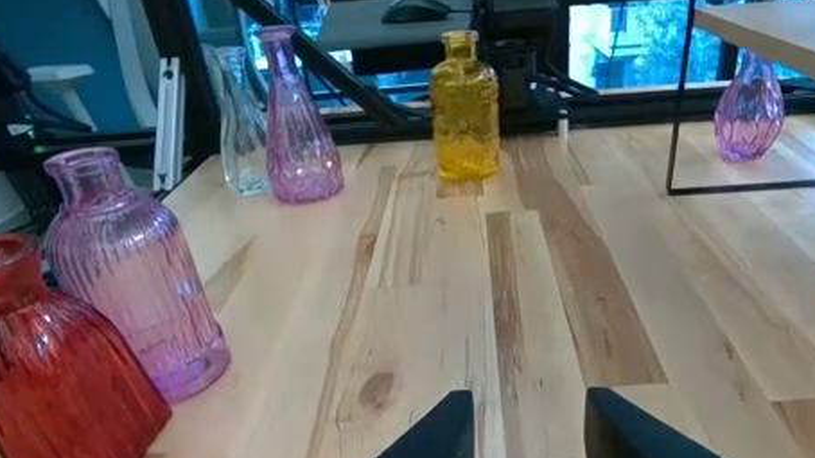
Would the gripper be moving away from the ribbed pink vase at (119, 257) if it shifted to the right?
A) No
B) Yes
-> B
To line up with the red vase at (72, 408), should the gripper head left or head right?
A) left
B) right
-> A
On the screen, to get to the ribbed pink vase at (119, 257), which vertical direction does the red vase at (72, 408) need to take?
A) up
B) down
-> A
